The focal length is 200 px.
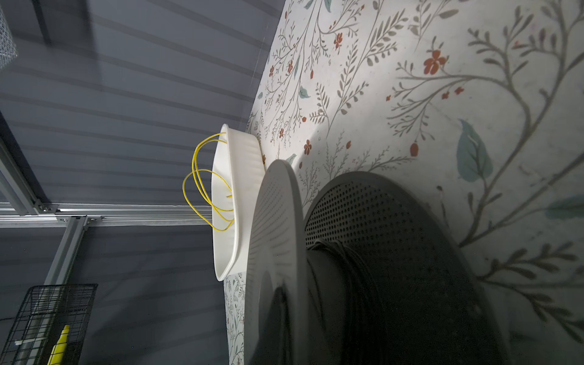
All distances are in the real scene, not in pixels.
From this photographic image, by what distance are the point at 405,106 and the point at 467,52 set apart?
0.129 feet

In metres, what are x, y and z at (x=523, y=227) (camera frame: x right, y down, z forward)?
(0.103, 0.019, 0.091)

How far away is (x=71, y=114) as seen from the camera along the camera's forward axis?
40.8 centimetres

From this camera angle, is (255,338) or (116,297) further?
(116,297)

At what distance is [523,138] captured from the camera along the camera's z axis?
93 mm

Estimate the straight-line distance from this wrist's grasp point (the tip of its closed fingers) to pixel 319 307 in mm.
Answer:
33

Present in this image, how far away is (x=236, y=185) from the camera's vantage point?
29.5 cm

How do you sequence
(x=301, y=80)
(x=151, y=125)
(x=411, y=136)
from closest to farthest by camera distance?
1. (x=411, y=136)
2. (x=301, y=80)
3. (x=151, y=125)

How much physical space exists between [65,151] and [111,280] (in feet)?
1.033

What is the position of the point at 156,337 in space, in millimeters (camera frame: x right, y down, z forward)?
(-334, 355, 501)

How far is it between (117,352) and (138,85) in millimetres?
547

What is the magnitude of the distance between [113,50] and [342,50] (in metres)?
0.401

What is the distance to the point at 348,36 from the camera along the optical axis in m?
0.198

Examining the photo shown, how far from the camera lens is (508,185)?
0.315 feet

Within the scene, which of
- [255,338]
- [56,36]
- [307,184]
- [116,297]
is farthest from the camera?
[116,297]

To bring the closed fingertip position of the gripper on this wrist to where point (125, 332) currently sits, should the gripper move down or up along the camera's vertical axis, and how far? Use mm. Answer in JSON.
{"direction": "down", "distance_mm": 281}

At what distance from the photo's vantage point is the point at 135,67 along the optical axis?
381 mm

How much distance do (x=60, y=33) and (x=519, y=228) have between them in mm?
572

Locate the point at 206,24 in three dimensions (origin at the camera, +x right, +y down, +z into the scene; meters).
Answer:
(-0.153, -0.264, 0.365)

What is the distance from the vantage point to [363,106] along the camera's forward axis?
0.574 ft

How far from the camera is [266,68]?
1.270 feet

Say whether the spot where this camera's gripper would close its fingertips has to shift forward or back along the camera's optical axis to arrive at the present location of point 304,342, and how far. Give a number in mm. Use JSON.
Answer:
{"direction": "back", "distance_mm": 29}

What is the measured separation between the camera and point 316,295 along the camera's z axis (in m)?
0.114

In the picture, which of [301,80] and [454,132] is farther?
[301,80]

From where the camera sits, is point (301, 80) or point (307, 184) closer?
point (307, 184)

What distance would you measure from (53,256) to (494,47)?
0.846m

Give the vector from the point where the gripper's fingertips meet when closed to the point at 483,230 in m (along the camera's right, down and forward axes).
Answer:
(0.097, -0.028, 0.009)
